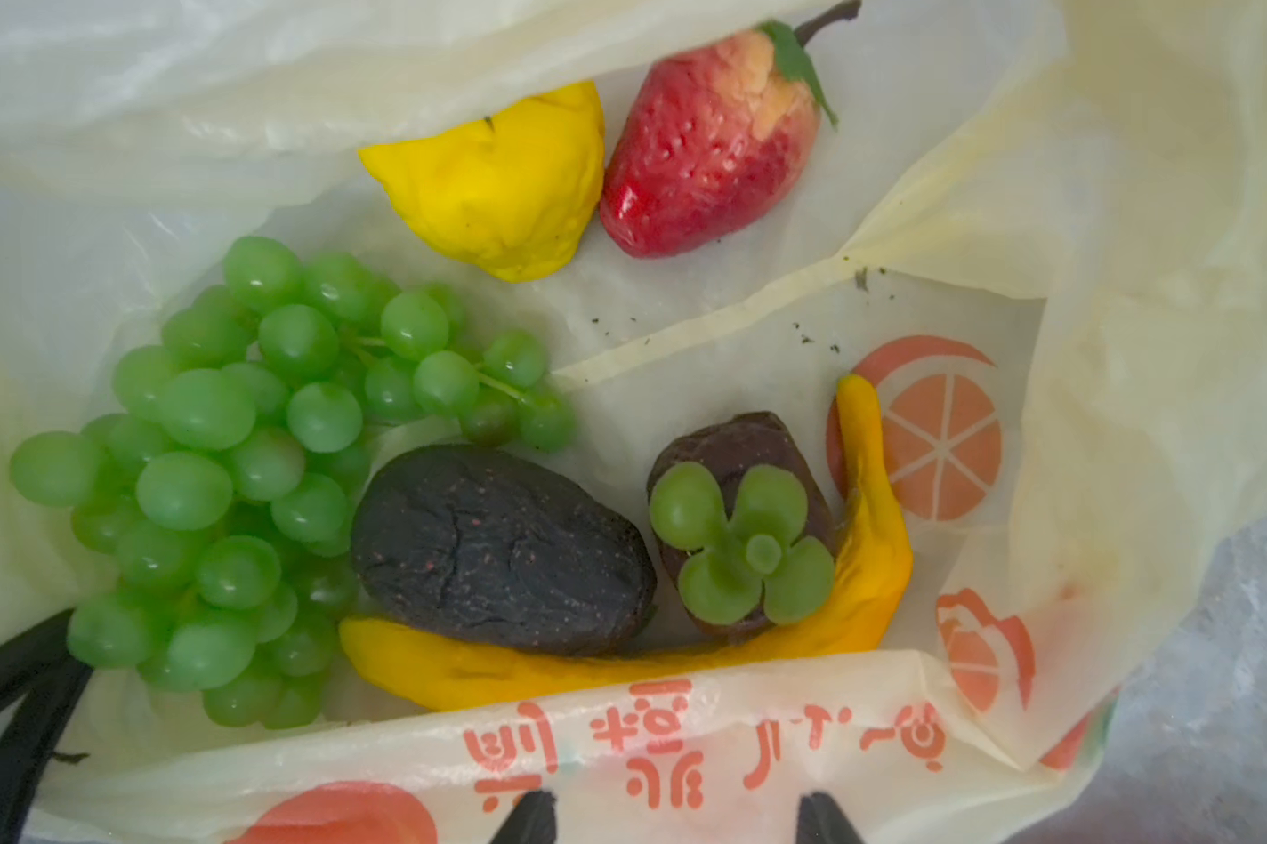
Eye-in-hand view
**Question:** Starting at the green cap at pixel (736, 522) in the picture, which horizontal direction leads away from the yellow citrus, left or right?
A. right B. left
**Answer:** A

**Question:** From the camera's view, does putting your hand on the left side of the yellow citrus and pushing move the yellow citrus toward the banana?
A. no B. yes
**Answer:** B

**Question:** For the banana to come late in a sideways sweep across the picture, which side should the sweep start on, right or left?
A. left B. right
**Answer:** A

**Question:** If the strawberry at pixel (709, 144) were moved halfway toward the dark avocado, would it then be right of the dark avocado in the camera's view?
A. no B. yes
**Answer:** B

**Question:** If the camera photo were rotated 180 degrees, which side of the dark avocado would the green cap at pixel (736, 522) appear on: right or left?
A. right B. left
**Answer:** B

